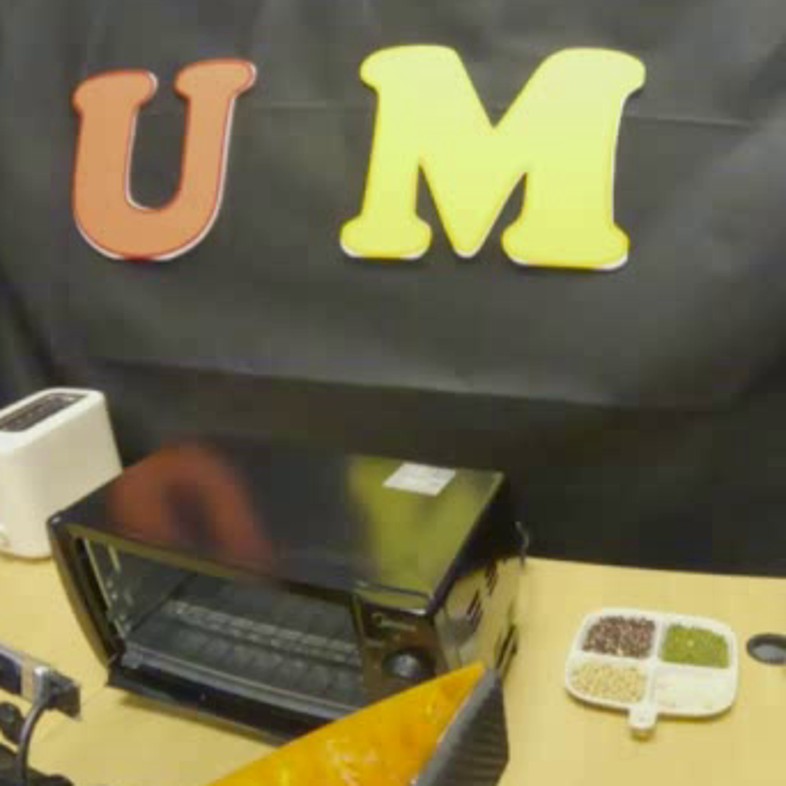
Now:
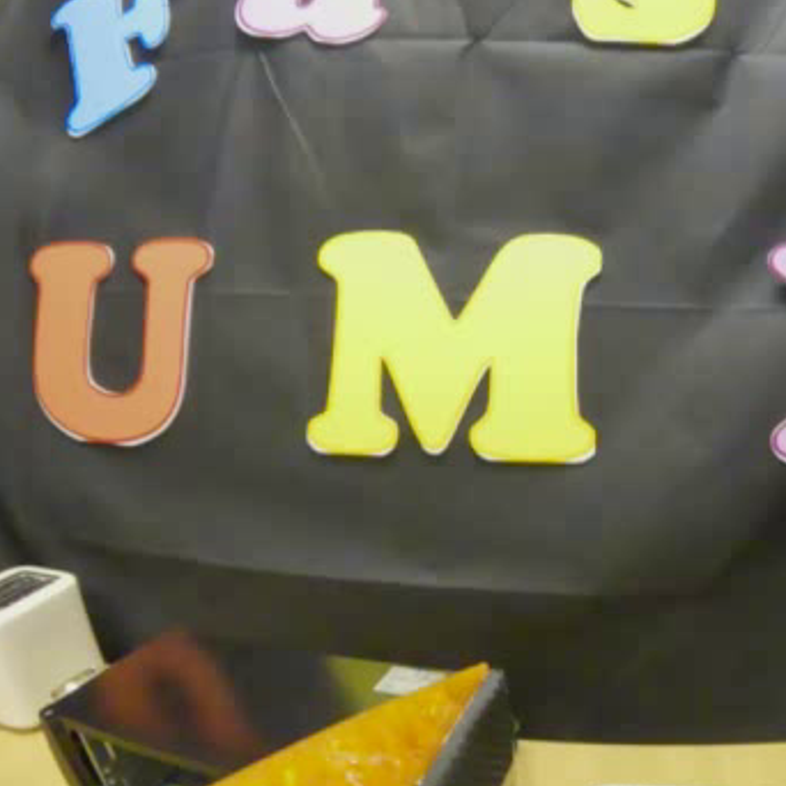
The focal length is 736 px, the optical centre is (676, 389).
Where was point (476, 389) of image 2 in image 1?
[511, 194]
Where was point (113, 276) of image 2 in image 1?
[155, 100]
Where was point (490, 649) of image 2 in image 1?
[508, 457]
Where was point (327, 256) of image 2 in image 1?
[369, 69]
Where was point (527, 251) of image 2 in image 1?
[570, 64]
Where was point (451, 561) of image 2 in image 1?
[475, 369]
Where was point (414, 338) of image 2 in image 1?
[452, 145]
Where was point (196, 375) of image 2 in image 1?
[233, 187]
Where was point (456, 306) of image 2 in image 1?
[495, 114]
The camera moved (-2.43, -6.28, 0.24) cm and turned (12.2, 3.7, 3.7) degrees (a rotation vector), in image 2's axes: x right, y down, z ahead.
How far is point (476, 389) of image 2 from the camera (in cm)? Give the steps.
Same point in image 1: (511, 194)
Lens distortion: too large to triangulate
Depth ≈ 86.2 cm
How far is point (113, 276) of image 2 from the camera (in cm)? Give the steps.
Same point in image 1: (155, 100)
Lens distortion: too large to triangulate
Depth ≈ 75.7 cm
